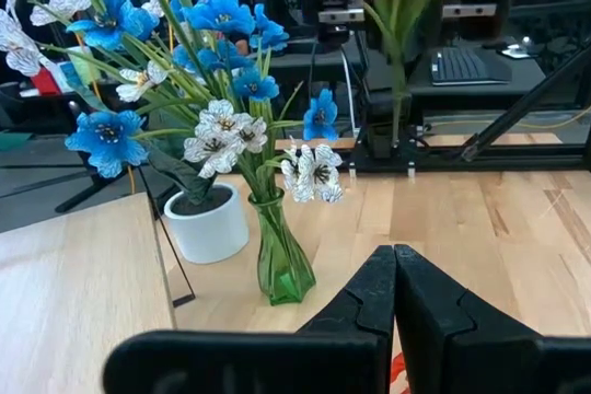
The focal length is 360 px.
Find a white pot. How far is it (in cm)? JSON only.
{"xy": [210, 233], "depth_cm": 45.8}
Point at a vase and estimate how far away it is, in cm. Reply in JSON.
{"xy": [286, 274], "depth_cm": 40.7}
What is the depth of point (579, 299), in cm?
37.2
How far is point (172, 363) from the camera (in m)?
0.037
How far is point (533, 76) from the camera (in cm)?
91.5
